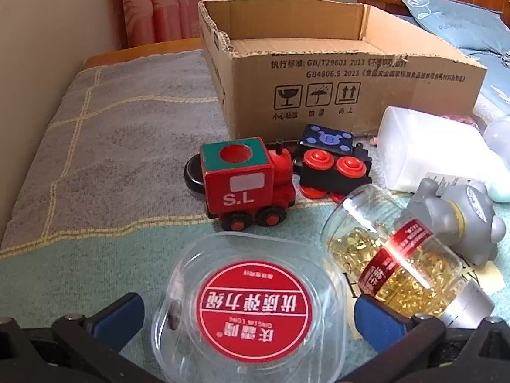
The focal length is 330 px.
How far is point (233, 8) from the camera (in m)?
0.361
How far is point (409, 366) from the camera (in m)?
0.068
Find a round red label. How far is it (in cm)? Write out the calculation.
Pixel: (253, 307)
Opposite edges: (196, 312), (311, 312)
Size in pixels = 311 - 196 = 115 px
Real size ≈ 4.7 cm
Depth = focal length * real size / size in pixels = 330 * 4.7 / 115 = 13.5 cm
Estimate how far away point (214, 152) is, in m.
0.169
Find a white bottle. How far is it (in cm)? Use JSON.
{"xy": [417, 143], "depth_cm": 19.0}
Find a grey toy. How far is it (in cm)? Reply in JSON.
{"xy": [461, 216], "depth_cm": 16.0}
